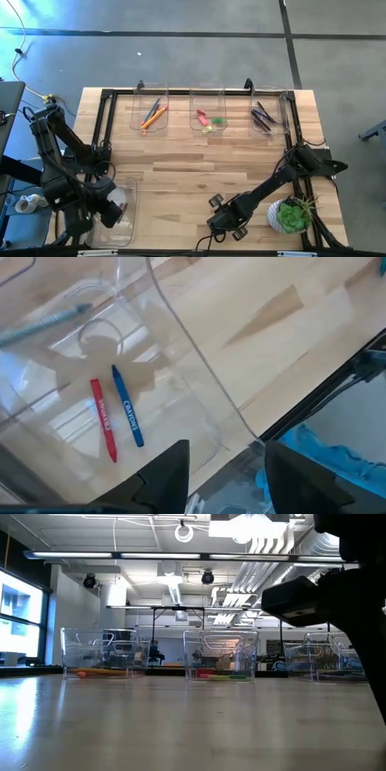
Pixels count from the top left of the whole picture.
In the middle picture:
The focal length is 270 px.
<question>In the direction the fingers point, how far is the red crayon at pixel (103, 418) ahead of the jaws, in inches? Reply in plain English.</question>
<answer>It's 6.1 inches.</answer>
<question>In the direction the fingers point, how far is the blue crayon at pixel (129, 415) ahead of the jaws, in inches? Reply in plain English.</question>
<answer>It's 6.4 inches.</answer>
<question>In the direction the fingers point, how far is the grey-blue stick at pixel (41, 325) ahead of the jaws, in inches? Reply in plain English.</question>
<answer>It's 6.0 inches.</answer>
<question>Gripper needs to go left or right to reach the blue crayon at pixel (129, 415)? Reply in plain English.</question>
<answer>The answer is left.</answer>
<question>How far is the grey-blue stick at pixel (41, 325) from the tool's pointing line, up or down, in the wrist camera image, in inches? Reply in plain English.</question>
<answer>It's 1.7 inches up.</answer>
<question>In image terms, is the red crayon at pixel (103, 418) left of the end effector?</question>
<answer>Yes.</answer>
